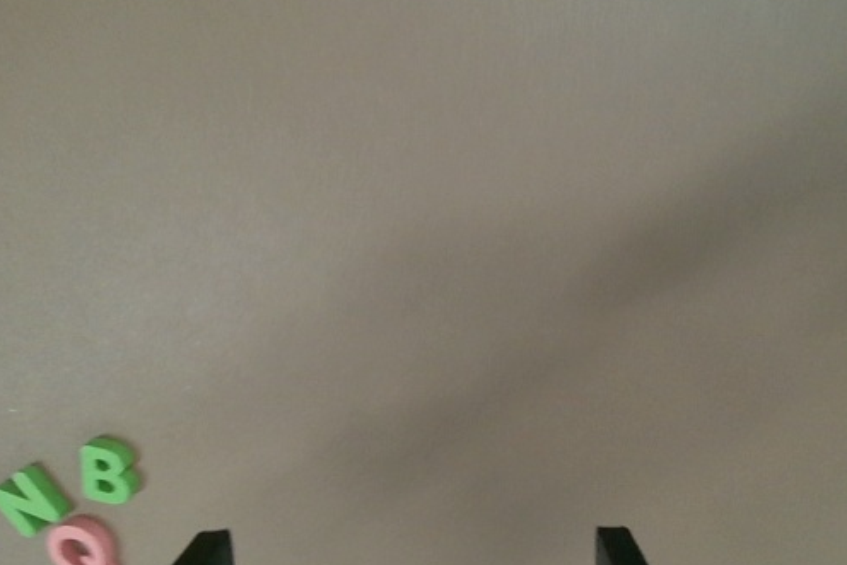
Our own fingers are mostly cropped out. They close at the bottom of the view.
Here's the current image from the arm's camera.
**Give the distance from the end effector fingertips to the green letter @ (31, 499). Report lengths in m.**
0.270

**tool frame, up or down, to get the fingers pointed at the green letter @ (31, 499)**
down

